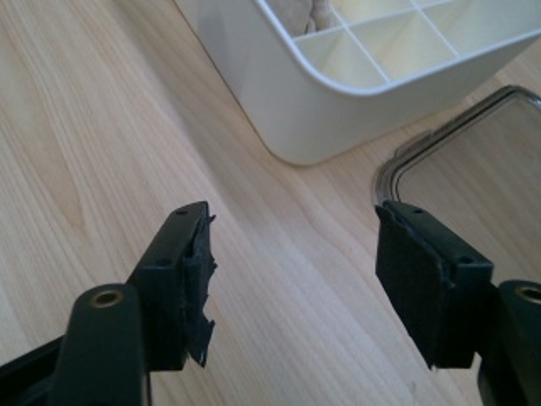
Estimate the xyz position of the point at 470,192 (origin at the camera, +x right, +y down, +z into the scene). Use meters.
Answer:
(0.136, -0.008, 0.251)

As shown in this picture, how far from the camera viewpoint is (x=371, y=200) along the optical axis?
22.8 cm

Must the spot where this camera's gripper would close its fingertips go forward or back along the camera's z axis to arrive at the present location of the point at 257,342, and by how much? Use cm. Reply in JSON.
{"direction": "forward", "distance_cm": 6.5}

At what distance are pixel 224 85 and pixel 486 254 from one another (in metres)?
0.198

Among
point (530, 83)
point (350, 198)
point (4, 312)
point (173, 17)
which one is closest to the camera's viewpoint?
point (4, 312)

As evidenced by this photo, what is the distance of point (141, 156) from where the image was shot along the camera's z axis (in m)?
0.201

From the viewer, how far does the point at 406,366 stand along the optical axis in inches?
7.55

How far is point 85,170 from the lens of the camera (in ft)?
0.622

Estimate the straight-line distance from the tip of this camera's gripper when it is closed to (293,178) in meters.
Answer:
0.110

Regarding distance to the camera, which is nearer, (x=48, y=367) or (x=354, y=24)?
(x=48, y=367)

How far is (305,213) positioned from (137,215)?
0.092 meters

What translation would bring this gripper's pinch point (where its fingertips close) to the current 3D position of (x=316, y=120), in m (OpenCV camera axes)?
(0.016, -0.046, 0.065)

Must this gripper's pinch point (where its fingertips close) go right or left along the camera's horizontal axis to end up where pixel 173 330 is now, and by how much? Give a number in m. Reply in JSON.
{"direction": "left", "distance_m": 0.026}

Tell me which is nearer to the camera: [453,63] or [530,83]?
[453,63]

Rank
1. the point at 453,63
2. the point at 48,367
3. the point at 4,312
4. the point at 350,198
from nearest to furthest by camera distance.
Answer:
the point at 48,367 < the point at 4,312 < the point at 453,63 < the point at 350,198

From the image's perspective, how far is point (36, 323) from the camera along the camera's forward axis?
156 millimetres

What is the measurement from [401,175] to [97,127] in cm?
18.7

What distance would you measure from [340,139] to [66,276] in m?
0.154

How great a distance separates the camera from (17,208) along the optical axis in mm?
173

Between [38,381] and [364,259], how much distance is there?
176 millimetres

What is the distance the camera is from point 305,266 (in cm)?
19.9

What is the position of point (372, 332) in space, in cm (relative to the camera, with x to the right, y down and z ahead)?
(5.4, 6.8, 19.4)

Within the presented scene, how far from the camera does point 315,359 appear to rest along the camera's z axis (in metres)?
0.181

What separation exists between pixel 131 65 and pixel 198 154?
2.89 inches

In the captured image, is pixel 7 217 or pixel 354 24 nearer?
pixel 7 217

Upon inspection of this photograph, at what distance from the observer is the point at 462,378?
19.7 centimetres

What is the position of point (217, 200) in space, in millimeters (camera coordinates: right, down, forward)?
(-29, -1, 202)
